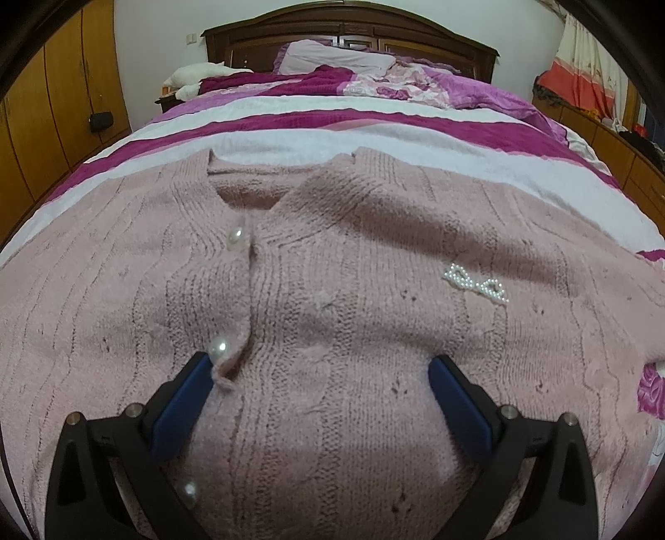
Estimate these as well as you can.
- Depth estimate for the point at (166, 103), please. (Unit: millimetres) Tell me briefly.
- From the lens, the point at (166, 103) is about 1143 millimetres away.
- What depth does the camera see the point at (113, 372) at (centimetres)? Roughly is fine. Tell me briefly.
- The estimated depth of the point at (113, 372) from the camera is 8 centimetres.
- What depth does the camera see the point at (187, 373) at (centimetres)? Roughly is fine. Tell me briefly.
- The point at (187, 373) is at a depth of 8 centimetres.
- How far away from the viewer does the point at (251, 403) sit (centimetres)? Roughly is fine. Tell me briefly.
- The point at (251, 403) appears at a camera distance of 8 centimetres.
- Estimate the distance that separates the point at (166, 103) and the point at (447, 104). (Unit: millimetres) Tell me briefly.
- The straight-line distance between the point at (166, 103) and the point at (447, 104) is 1708 millimetres.
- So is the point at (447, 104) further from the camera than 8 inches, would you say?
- yes
